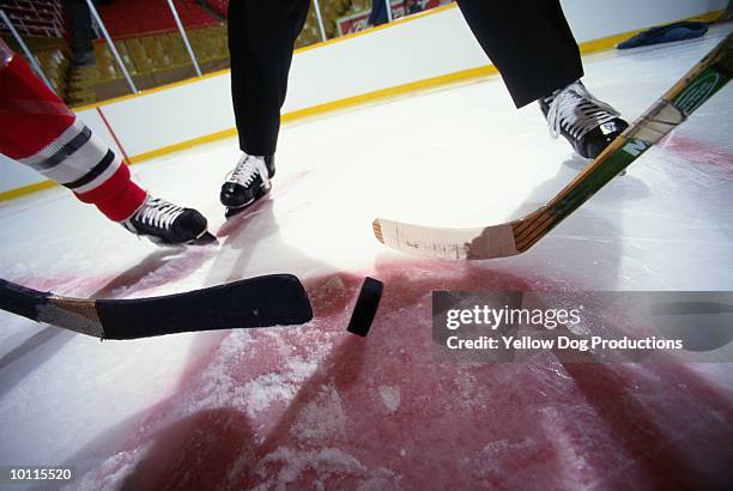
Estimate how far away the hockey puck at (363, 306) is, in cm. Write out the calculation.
Edge pixels: (376, 279), (356, 335)
Real size: about 8.6 cm
Size in pixels = sqrt((376 - 356)^2 + (335 - 279)^2) = 59 px
Focal length: about 330 px
Depth = focal length * real size / size in pixels = 330 * 8.6 / 59 = 48.1 cm
